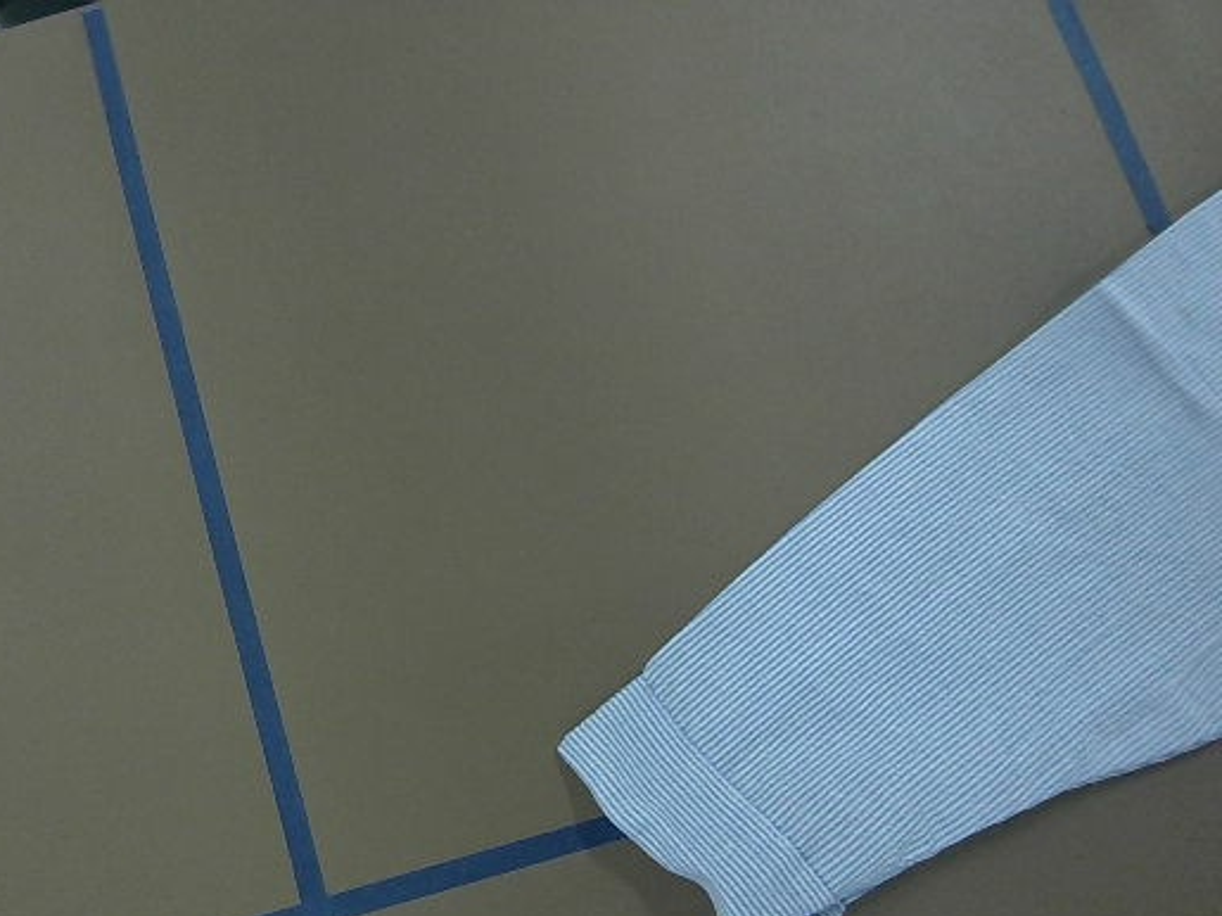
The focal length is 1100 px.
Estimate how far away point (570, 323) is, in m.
0.451
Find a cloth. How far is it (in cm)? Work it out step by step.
Position in the image: (981, 634)
Edge pixels: (878, 458), (1122, 773)
Size in the image = √((1122 - 878)² + (773 - 458)²) = 398 px
Physical size ≈ 14.7 cm
Distance from the camera = focal length × physical size / size in the image = 1100 × 14.7 / 398 = 40.6 cm
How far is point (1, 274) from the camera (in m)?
0.465
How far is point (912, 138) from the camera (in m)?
0.459
